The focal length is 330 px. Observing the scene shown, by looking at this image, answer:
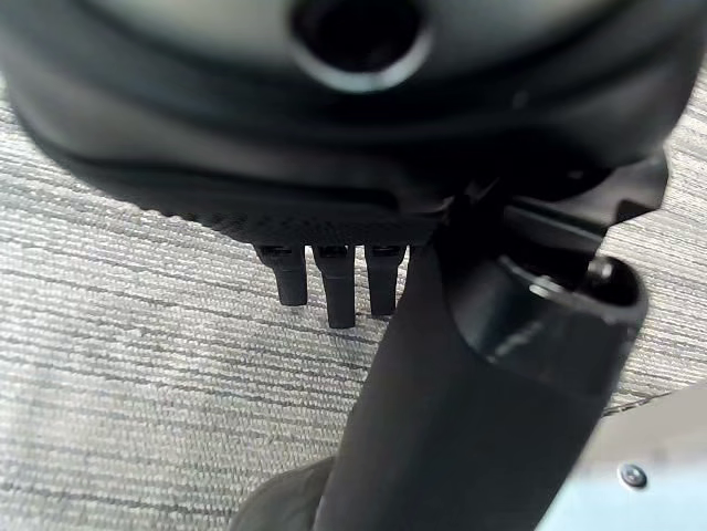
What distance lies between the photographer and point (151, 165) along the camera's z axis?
0.180 ft

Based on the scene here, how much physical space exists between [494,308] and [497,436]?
22 millimetres

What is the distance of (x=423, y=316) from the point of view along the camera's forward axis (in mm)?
62

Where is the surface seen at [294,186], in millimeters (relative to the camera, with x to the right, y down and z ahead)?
(-13, -16, 60)

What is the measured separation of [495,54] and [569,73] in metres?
0.011

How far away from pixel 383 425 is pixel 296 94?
6.1 centimetres

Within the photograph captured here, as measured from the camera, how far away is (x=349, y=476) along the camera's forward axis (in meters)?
0.076

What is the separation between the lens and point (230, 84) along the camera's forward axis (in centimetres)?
4.7

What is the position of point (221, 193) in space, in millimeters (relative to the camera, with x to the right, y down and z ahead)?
(-27, -15, 61)

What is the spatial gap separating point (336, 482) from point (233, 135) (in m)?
0.078

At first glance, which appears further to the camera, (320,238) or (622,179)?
(320,238)

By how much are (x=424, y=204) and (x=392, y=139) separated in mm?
15

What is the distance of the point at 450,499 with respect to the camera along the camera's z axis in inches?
2.45

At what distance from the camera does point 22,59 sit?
43mm

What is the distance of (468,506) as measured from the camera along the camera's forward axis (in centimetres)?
6.2

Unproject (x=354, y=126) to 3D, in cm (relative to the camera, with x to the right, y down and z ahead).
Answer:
(-0.2, -2.3, 5.1)

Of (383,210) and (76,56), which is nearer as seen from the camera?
(76,56)

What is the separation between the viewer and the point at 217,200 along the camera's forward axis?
0.206 feet

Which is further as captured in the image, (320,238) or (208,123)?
(320,238)

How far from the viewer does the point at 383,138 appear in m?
0.053

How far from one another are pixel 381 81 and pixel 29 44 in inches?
1.79
